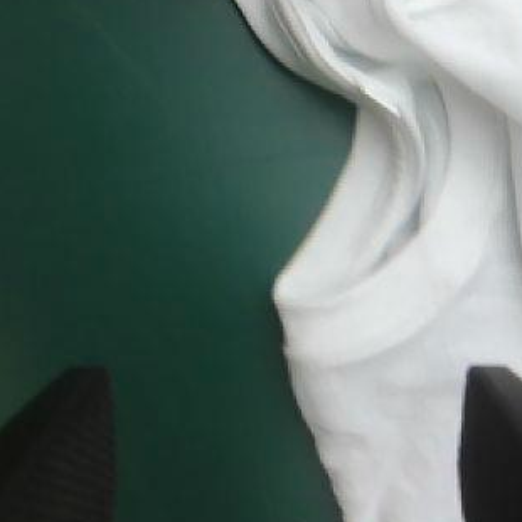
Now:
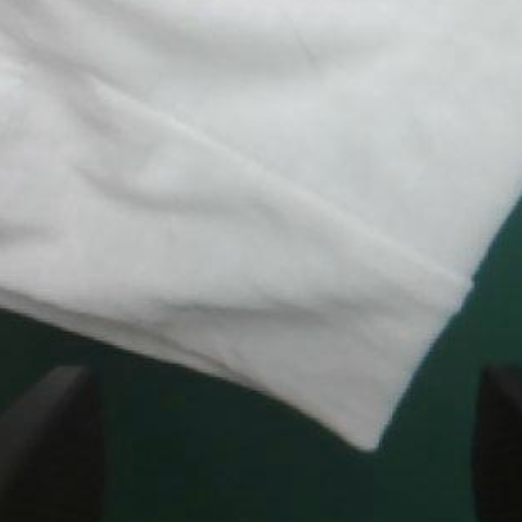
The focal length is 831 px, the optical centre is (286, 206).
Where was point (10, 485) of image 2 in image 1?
on the gripper
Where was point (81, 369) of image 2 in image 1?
on the gripper
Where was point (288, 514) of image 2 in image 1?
out of view
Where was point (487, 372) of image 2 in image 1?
on the gripper
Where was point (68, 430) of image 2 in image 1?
on the gripper
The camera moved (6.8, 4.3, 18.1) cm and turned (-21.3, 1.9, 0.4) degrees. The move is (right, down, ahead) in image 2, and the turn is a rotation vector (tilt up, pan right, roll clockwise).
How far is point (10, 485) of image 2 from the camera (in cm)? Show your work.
Same point in image 1: it moves with the camera, so can't triangulate
Depth by eye ≈ 8.6 cm
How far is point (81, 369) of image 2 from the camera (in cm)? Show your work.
Same point in image 1: it moves with the camera, so can't triangulate
Depth by eye ≈ 11.5 cm
